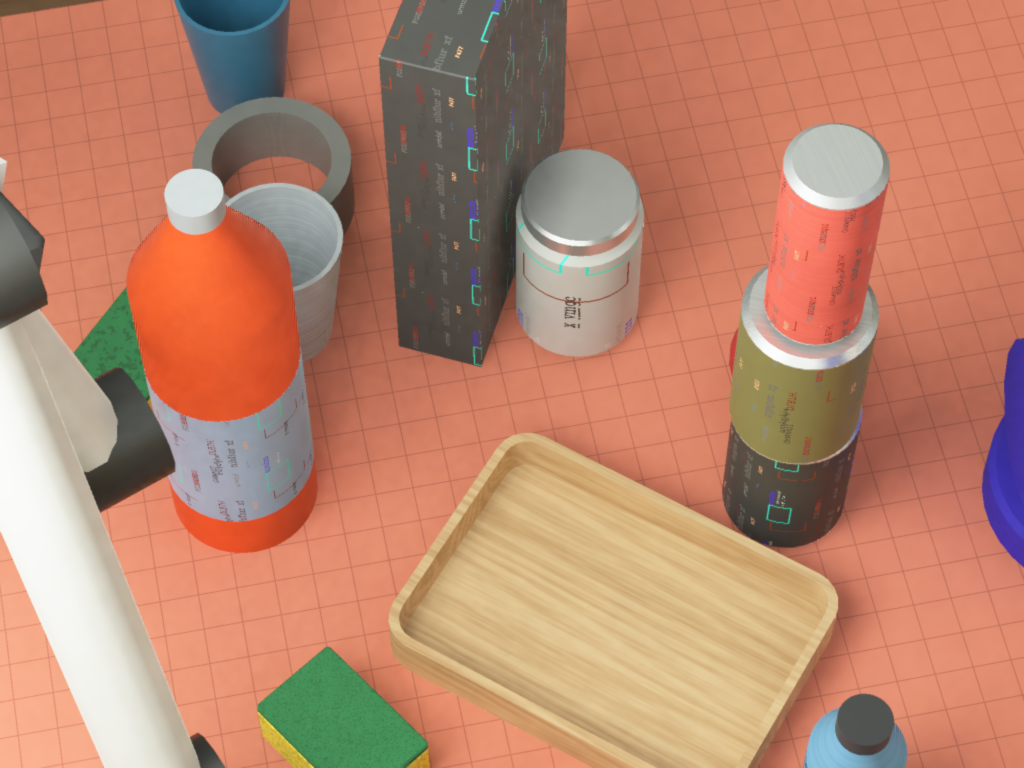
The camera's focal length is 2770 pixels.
[request] Give me the range from the camera to the bottle @ (224, 368). I need it in m.
[reply] 1.48 m
[request] Give me the range from the camera to the can @ (825, 232). I need it in m.
[reply] 1.38 m
[request] Give me the range from the camera to the cup @ (239, 53). I need it in m.
[reply] 1.75 m
[request] Give me the range from the camera to the jar. I need it in m.
[reply] 1.63 m
